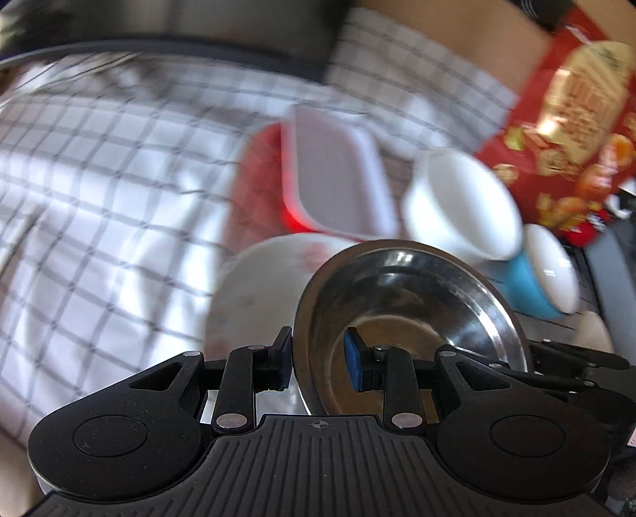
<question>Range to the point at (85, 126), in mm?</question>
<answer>Roughly 236 millimeters</answer>
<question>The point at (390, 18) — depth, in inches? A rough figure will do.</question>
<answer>Roughly 12 inches</answer>
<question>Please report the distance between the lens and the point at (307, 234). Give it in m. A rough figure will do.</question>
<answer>Roughly 0.25 meters</answer>
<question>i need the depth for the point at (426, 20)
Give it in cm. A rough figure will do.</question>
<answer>Roughly 30 centimeters</answer>
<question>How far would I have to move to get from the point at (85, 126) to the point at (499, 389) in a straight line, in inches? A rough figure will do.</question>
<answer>Roughly 16 inches</answer>
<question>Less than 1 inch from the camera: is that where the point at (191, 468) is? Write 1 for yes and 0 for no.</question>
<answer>0</answer>
